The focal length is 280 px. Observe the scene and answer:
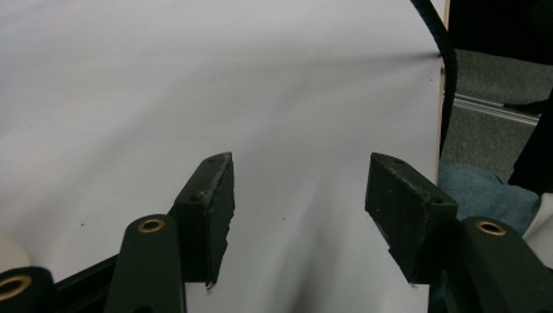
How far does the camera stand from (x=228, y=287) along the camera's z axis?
5.28 inches

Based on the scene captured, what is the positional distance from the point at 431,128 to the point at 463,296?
16.4cm

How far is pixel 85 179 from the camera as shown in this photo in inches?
6.82

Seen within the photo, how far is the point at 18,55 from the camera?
26.0 cm

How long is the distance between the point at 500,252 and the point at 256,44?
25.8 centimetres

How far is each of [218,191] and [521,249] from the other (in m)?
0.072

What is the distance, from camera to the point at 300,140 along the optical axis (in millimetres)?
195

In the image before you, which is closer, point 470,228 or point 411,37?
point 470,228

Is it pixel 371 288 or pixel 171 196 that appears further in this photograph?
pixel 171 196

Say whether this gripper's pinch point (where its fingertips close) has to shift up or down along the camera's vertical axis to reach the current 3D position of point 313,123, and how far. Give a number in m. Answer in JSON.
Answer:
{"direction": "up", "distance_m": 0.032}

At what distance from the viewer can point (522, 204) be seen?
0.934ft

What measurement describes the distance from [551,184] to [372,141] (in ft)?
1.116

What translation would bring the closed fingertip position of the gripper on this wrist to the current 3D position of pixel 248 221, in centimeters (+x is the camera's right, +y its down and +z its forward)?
(-2.5, 2.8, 4.3)

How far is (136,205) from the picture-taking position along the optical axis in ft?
0.530

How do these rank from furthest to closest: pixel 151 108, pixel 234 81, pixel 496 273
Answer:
1. pixel 234 81
2. pixel 151 108
3. pixel 496 273

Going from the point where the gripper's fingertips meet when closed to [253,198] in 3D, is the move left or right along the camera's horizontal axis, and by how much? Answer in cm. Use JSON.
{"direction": "left", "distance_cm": 2.3}

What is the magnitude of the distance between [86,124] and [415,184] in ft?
0.715

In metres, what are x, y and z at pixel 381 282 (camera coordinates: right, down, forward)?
(0.051, 0.061, 0.136)

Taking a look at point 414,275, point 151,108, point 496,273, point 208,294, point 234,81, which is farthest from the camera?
point 234,81

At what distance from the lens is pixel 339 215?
0.520 feet

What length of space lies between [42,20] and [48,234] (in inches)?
10.96

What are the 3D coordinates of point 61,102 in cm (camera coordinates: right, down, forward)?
(-16.7, -4.2, 21.9)

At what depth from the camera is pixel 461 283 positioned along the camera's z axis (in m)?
0.065

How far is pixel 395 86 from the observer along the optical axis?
23.3cm

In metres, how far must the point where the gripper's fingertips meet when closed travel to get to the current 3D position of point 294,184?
0.059

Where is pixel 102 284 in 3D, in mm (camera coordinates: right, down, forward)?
(-40, 30, 65)

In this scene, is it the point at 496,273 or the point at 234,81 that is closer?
the point at 496,273
